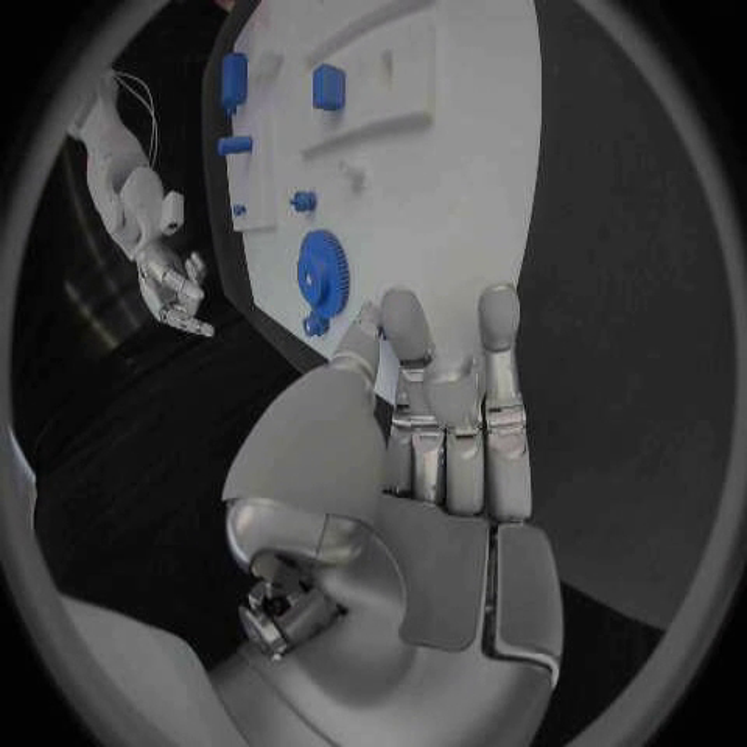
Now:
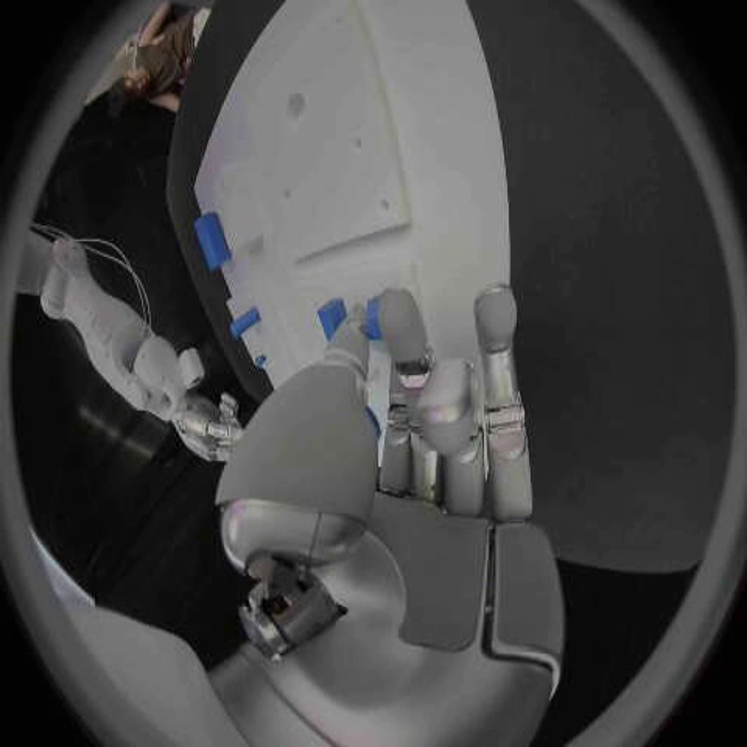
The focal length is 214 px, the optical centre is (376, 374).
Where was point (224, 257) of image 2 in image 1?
[239, 97]
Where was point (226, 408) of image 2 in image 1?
[192, 268]
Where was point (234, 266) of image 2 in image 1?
[245, 110]
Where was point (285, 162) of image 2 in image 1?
out of view
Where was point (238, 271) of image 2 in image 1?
[248, 113]
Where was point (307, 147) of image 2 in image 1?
out of view
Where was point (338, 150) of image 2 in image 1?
out of view
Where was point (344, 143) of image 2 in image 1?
out of view
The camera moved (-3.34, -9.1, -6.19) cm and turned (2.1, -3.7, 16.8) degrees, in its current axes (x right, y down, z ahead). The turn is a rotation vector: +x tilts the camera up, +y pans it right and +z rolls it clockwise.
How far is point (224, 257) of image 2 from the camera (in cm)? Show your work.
In image 1: (239, 97)
Lens distortion: too large to triangulate
Depth by eye ≈ 22.7 cm
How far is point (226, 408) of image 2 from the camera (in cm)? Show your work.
In image 1: (192, 268)
Lens distortion: too large to triangulate
Depth by eye ≈ 34.0 cm
